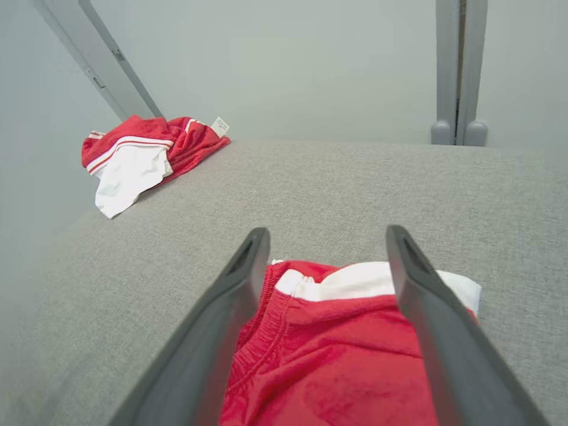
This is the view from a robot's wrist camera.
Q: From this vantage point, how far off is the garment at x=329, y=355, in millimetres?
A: 167
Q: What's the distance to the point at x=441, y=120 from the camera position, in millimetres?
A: 581
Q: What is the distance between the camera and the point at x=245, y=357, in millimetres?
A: 196
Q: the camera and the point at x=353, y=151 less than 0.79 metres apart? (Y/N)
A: Y
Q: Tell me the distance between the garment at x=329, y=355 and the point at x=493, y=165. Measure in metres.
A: 0.263
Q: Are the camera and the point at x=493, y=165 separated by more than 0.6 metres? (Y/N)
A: N
